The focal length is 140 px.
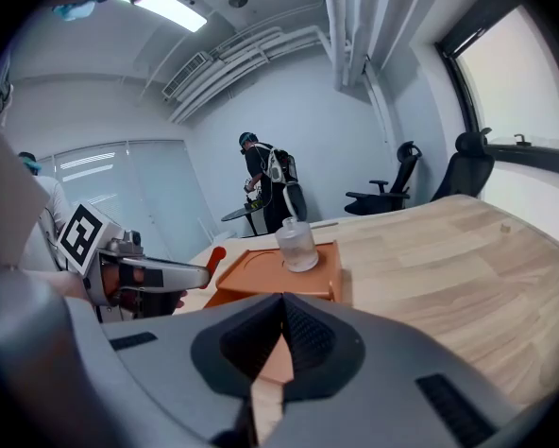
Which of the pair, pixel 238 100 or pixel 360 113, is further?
pixel 238 100

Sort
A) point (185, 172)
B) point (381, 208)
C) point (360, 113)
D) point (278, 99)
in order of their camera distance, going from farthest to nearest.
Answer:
point (185, 172) > point (278, 99) > point (360, 113) > point (381, 208)

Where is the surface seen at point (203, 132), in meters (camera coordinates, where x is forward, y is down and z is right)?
(2.205, -1.682, -1.411)

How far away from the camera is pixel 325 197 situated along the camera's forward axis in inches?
79.09

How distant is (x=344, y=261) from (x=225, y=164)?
2492 mm

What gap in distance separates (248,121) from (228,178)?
995mm

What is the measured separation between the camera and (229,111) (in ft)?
6.401

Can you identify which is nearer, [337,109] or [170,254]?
[337,109]

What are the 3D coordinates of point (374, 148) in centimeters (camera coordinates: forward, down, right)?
(154.9, -99.5, 125.1)

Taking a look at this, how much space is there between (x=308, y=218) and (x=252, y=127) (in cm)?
168.7

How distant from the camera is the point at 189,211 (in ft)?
7.315

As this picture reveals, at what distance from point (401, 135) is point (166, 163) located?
3.314 meters

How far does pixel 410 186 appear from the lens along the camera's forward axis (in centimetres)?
121.4

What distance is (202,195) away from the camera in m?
2.513

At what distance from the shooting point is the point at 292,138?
1852 mm

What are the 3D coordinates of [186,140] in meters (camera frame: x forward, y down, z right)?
(2.218, -1.585, -1.775)

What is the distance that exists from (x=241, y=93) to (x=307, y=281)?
2798 millimetres

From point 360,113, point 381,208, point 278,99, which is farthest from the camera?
point 278,99

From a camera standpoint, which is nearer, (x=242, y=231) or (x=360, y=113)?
(x=360, y=113)

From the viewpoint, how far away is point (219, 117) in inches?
80.12

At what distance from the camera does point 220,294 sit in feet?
0.922

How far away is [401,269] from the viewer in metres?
0.235

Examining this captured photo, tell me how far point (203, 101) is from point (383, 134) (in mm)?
2662
